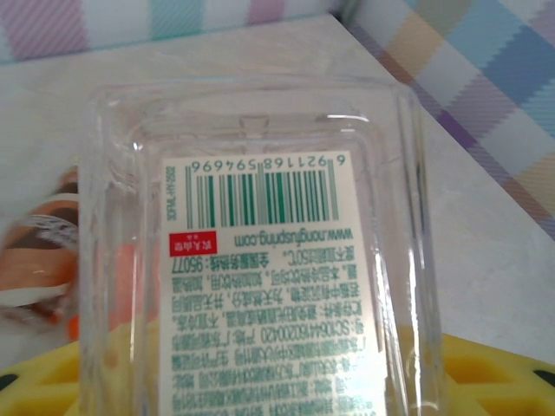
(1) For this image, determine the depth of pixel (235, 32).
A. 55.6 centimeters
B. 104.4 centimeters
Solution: A
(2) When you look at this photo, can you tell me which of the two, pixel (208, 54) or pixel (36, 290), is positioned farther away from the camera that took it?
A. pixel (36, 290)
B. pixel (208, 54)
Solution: B
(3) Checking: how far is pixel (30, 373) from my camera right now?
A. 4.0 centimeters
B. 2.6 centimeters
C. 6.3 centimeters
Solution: C
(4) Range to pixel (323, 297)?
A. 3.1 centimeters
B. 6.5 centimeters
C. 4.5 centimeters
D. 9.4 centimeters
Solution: C
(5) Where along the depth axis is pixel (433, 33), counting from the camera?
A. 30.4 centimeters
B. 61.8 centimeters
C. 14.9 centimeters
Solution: B
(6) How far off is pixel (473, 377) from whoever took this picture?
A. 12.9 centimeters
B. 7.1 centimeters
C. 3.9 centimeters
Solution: B
